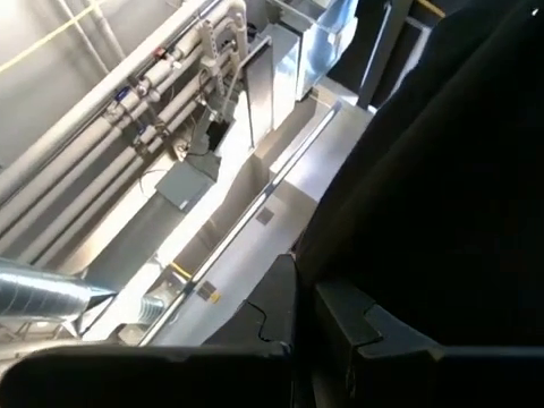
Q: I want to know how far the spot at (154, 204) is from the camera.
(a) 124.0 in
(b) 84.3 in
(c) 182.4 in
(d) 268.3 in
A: (a)
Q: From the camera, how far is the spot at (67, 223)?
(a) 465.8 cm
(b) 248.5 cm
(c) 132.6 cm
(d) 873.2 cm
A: (b)
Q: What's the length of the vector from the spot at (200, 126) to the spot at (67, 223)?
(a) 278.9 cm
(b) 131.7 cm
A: (b)
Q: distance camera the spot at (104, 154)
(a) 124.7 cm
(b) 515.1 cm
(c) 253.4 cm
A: (c)
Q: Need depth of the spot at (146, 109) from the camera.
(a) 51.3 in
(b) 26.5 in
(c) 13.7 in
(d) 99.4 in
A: (d)
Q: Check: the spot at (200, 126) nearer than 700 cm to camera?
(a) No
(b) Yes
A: (b)
